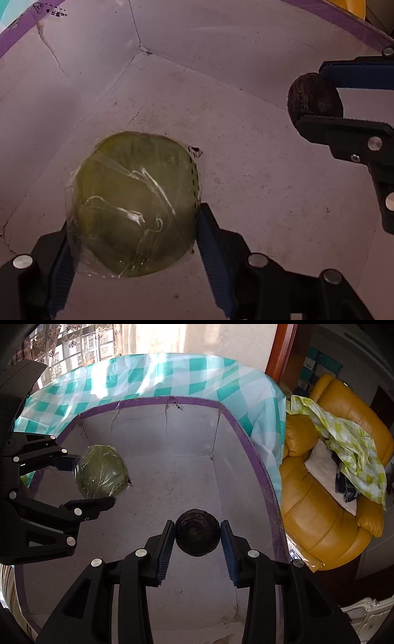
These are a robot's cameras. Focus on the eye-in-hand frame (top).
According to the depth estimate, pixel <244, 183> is 211 mm from the camera.
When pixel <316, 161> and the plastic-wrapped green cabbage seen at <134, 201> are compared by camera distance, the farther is pixel <316, 161>.
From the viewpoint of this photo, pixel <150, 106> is 235 mm away.
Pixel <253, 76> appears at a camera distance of 227 mm.
